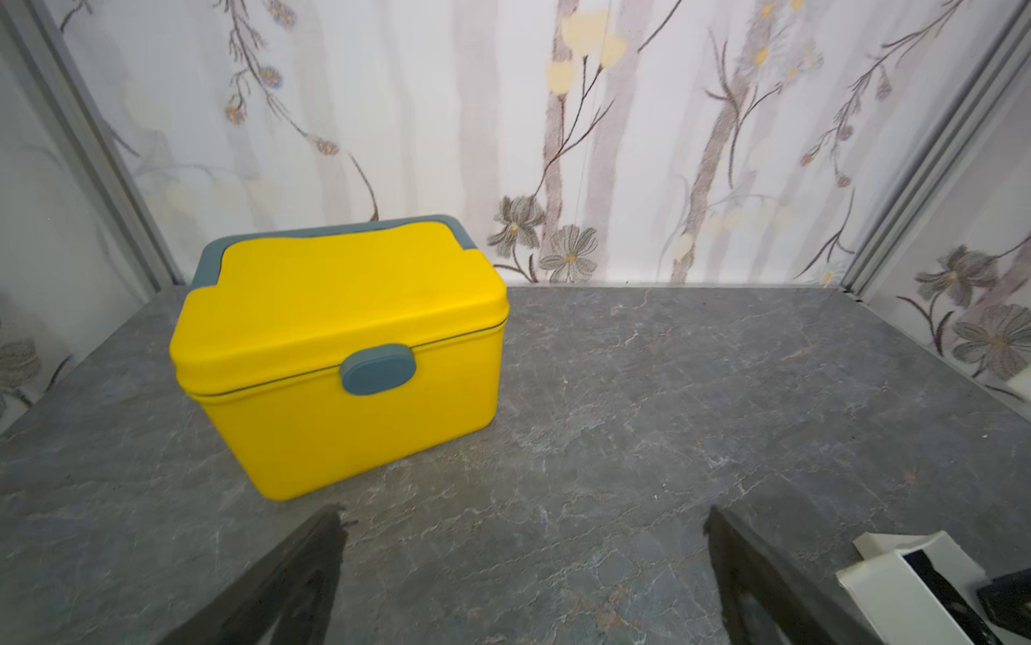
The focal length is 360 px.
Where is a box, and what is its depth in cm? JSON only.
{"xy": [338, 337], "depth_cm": 22.9}
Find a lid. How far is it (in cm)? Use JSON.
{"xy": [317, 294], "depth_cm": 24.8}
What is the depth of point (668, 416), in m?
0.40
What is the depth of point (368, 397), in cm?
26.3
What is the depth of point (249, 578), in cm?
7.0
